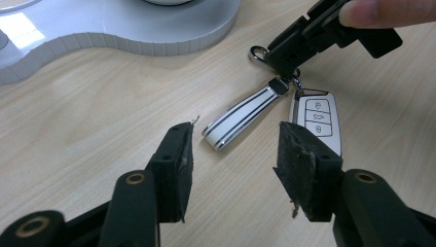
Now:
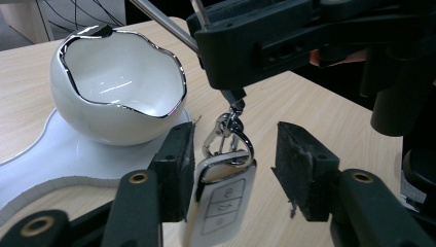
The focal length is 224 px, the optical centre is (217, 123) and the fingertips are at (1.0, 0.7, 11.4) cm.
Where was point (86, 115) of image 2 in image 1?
out of view
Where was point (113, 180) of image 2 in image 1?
[147, 44]
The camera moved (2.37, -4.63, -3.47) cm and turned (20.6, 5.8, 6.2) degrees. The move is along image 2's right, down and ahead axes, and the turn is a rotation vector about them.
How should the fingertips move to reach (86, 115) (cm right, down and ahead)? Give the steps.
Same point in image 1: out of view, so can't triangulate
Depth by eye ≈ 18.8 cm
Right of the camera = (x − centre x) × depth ÷ focal length = (86 − 217) × 18.8 ÷ 224 = -11.0 cm
Down from the camera = (y − centre y) × depth ÷ focal length = (115 − 123) × 18.8 ÷ 224 = -0.7 cm
Offset = (right, down, depth) − fingertips = (-11.0, -0.7, 18.8) − (1.0, 0.7, 11.4) = (-12.0, -1.4, 7.4) cm
Would the fingertips close on that exact spot? no
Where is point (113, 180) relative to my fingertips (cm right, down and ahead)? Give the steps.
Same point in image 1: (147, 44)
Lens distortion: small
Without the rotation = (147, 44) rotated by (-20.6, -5.8, -6.2) degrees = (122, 135)
Parallax in y = 135 − 180 = -45 px
Pixels from centre = 135 − 123 = 12 px
Depth = (focal length × move down − pixels from centre × move ahead) ÷ parallax = (224 × (-4.63) − 12 × (-3.47)) ÷ (-45) = (-1037.12 − (-41.64)) ÷ (-45) = -995.48 ÷ (-45) = 22.1 cm
Right of the camera = (x − centre x) × depth ÷ focal length = (113 − 217) × 22.1 ÷ 224 = -10.3 cm
Down from the camera = (y − centre y) × depth ÷ focal length = (180 − 123) × 22.1 ÷ 224 = 5.6 cm
Offset = (right, down, depth) − fingertips = (-10.3, 5.6, 22.1) − (1.0, 0.7, 11.4) = (-11.3, 4.9, 10.7) cm
Would the fingertips close on that exact spot? no
